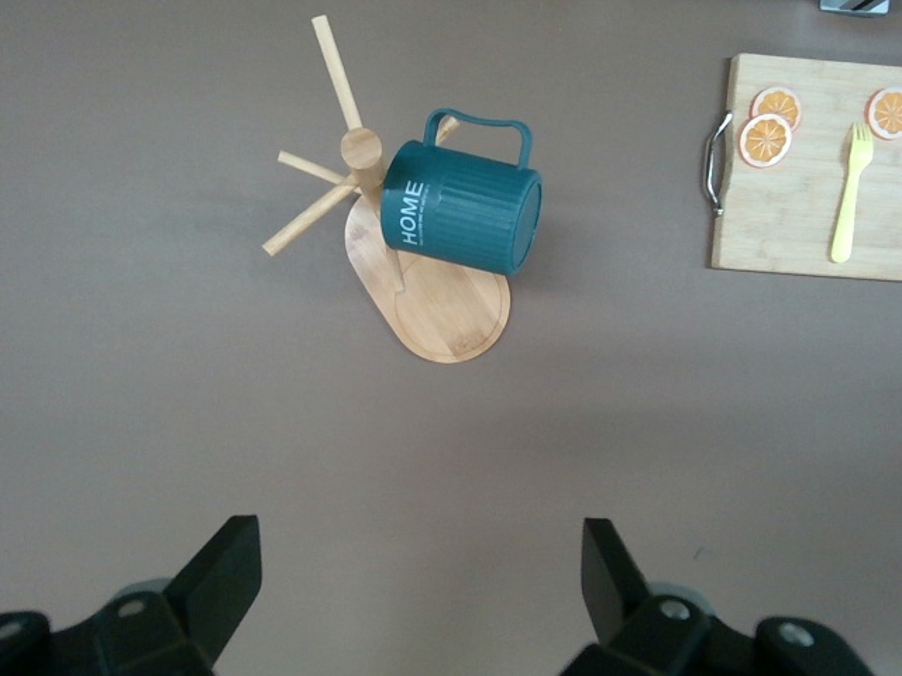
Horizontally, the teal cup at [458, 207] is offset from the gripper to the right.
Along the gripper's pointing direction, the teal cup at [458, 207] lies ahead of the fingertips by 8 inches.
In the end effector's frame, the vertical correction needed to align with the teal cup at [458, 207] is 5 inches up.
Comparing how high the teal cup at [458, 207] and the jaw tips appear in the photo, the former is higher.
